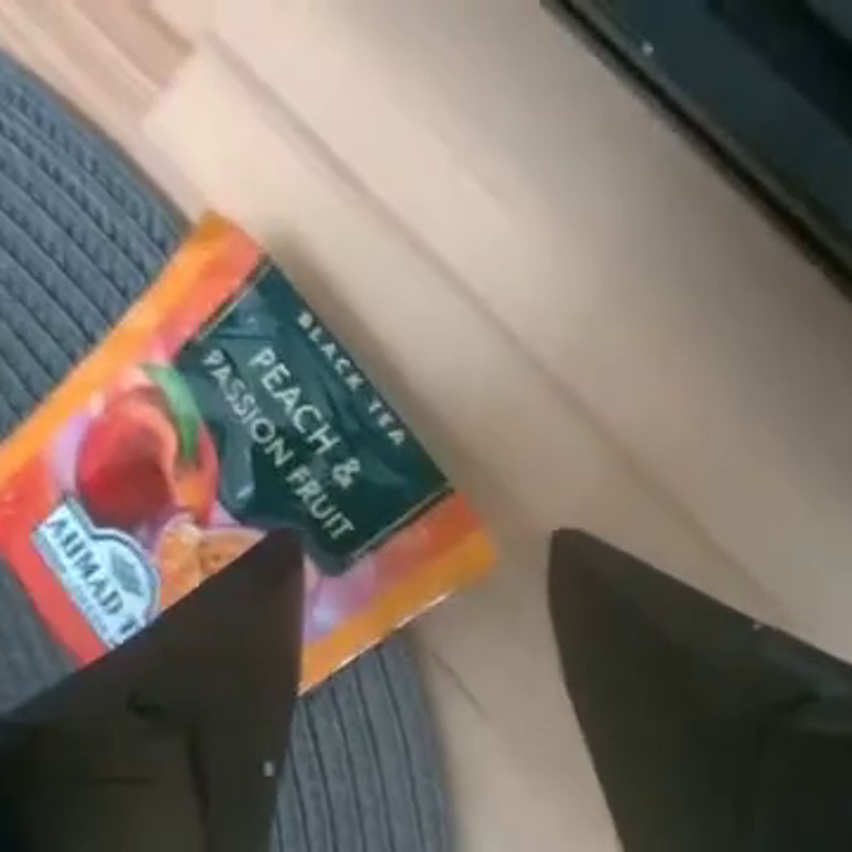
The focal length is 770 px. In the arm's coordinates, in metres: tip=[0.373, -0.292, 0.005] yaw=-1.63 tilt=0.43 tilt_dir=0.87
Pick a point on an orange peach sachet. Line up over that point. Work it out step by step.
Orange peach sachet: pixel (233, 483)
Going straight down, the gripper lands at: (443, 555)
Offset right in the picture ≈ -0.033 m
Offset up in the picture ≈ 0.009 m
Picture right, in the arm's axes = (cos(yaw), sin(yaw)) = (cos(-1.63), sin(-1.63)) = (-0.059, -0.998)
Picture up, in the arm's axes = (-sin(yaw), cos(yaw)) = (0.998, -0.059)
Move = offset right · picture right + offset up · picture up = -0.033 · (-0.059, -0.998) + 0.009 · (0.998, -0.059) = (0.011, 0.032) m
New position = tip + move = (0.373, -0.292) + (0.011, 0.032) = (0.384, -0.260) m
Length of the move = √(0.011² + 0.032²) = 0.034 m
Already lined up (within 0.02 m)? 0.034 ≥ 0.02, so no
